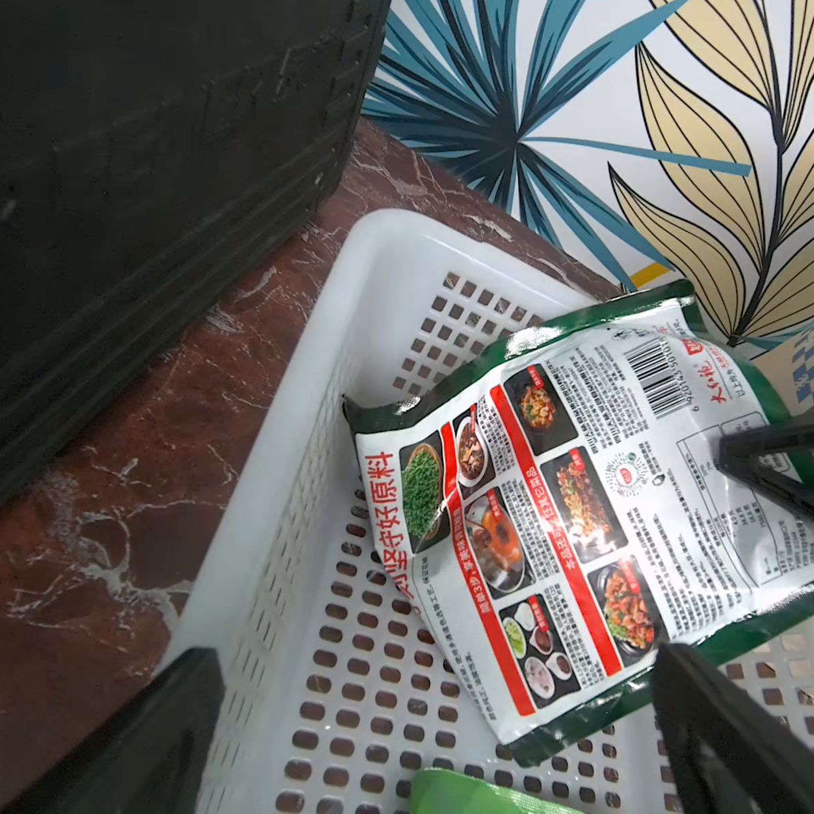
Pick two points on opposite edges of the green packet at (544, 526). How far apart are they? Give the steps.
True size ≈ 19.4 cm
Opposite edges: (410, 598), (781, 400)
Size in pixels = √((781 − 410)² + (598 − 400)²) = 421 px
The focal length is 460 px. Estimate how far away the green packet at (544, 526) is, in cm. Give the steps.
Depth = focal length × true size / size in pixels = 460 × 19.4 / 421 = 21.2 cm
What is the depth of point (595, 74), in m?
0.413
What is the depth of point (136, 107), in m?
0.134
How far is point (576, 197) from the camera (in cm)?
48.8
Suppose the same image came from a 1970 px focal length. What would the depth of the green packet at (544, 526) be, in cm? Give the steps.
Depth = focal length × true size / size in pixels = 1970 × 19.4 / 421 = 90.8 cm
